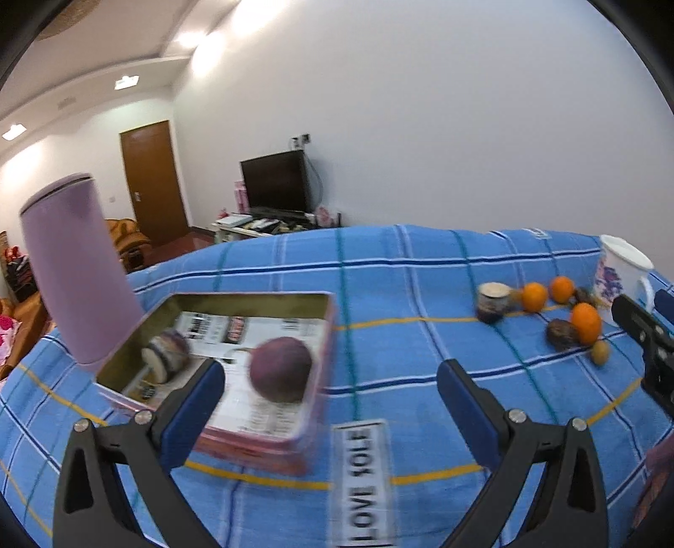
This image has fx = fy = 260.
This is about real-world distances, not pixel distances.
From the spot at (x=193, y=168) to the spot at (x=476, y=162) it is 140.8 in.
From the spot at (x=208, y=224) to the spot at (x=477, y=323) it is 150.4 in.
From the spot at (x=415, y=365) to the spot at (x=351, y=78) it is 63.4 in.
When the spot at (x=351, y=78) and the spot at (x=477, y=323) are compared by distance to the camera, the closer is the spot at (x=477, y=323).
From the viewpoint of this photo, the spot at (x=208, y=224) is 133.7 in away.
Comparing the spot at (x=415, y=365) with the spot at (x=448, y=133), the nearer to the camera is the spot at (x=415, y=365).
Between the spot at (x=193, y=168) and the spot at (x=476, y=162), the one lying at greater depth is the spot at (x=193, y=168).
